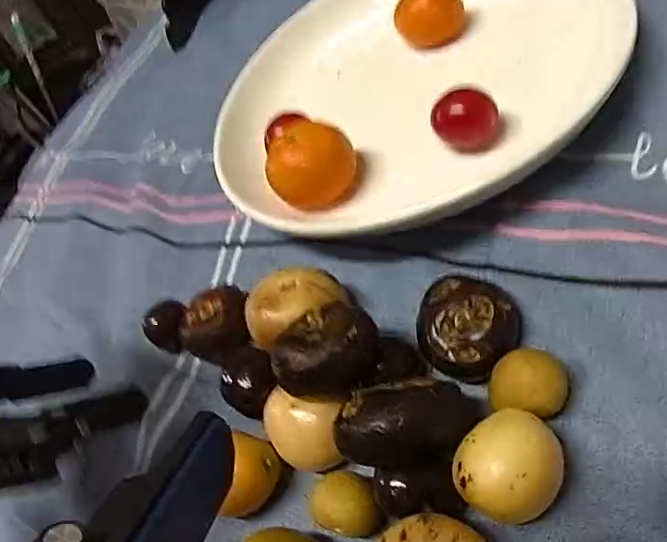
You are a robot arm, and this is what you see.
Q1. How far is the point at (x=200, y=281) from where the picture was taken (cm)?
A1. 34.2 cm

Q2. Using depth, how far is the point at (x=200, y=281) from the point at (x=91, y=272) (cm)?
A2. 12.0 cm

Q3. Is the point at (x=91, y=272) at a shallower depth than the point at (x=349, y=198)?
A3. No

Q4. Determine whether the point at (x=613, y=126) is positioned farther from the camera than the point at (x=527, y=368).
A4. Yes

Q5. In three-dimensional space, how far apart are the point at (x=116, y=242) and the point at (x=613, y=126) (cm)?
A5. 33.9 cm

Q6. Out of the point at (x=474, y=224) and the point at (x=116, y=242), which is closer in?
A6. The point at (x=474, y=224)

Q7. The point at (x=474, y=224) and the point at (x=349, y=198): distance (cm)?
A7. 7.3 cm

